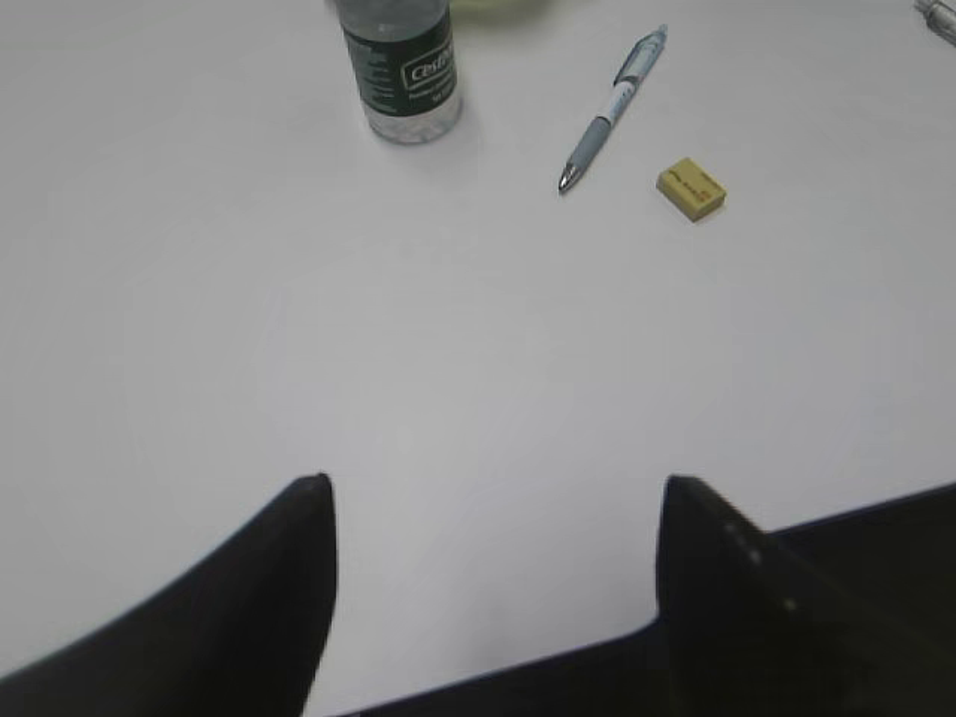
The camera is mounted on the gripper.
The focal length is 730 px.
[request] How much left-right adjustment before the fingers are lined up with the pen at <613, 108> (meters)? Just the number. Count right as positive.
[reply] +0.074
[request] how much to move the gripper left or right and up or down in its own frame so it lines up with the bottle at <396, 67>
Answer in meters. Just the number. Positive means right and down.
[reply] -0.048, -0.066
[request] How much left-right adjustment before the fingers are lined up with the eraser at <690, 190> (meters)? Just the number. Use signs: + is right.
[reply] +0.111
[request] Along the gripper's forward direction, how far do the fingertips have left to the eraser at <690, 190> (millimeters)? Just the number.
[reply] 303
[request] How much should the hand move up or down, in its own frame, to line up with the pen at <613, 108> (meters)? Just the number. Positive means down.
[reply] -0.043
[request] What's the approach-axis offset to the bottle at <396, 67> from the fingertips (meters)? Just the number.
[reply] 0.310
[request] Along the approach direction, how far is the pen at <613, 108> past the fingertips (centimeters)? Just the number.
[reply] 35.3
